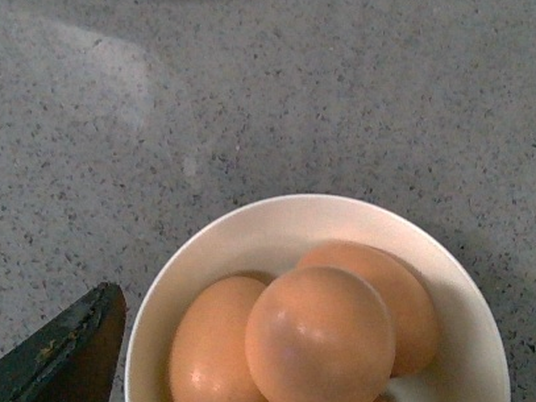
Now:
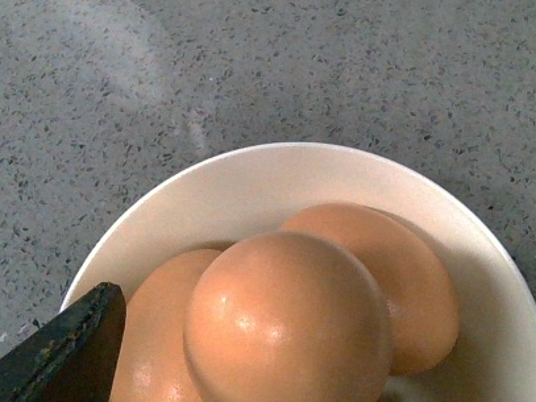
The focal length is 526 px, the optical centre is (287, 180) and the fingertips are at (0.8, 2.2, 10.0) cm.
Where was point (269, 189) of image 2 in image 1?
[290, 231]
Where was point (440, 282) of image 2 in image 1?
[425, 307]
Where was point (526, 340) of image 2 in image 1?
[490, 353]
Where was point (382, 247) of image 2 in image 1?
[383, 279]
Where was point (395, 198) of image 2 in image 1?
[391, 240]
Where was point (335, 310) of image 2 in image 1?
[359, 322]
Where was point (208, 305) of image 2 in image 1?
[267, 318]
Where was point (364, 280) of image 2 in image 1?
[378, 302]
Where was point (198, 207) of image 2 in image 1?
[233, 245]
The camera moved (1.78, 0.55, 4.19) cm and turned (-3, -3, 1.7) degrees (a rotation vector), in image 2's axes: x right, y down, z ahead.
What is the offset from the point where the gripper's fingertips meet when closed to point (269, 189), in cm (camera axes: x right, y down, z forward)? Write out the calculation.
Same point in image 1: (290, 231)
Lens distortion: small
Without the rotation = (290, 231) rotated by (3, 3, -1.7) degrees = (319, 203)
Parallax in x = 319 - 269 = 50 px
Pixels from centre = 319 - 287 = 32 px
Depth = (focal length × move right - pixels from centre × move ahead) / parallax = (526 × 1.78 - 32 × 4.19) / 50 = (936.28 - 134.08) / 50 = 802.2 / 50 = 16.0 cm
Right of the camera = (x - centre x) × depth / focal length = (269 - 287) × 16.0 / 526 = -0.5 cm
Down from the camera = (y - centre y) × depth / focal length = (189 - 180) × 16.0 / 526 = 0.3 cm
Offset = (right, down, depth) - fingertips = (-0.5, 0.3, 16.0) - (0.8, 2.2, 10.0) = (-1.3, -1.9, 6.0) cm
Between the fingers? no
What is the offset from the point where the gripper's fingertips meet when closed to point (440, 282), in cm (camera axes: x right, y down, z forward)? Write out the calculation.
Same point in image 1: (425, 307)
Lens distortion: small
Without the rotation = (425, 307) rotated by (3, 3, -1.7) degrees = (457, 275)
Parallax in x = 457 - 440 = 17 px
Pixels from centre = 457 - 287 = 170 px
Depth = (focal length × move right - pixels from centre × move ahead) / parallax = (526 × 1.78 - 170 × 4.19) / 17 = (936.28 - 712.3) / 17 = 223.98 / 17 = 13.2 cm
Right of the camera = (x - centre x) × depth / focal length = (440 - 287) × 13.2 / 526 = 3.8 cm
Down from the camera = (y - centre y) × depth / focal length = (282 - 180) × 13.2 / 526 = 2.6 cm
Offset = (right, down, depth) - fingertips = (3.8, 2.6, 13.2) - (0.8, 2.2, 10.0) = (3.0, 0.4, 3.2) cm
Between the fingers? no
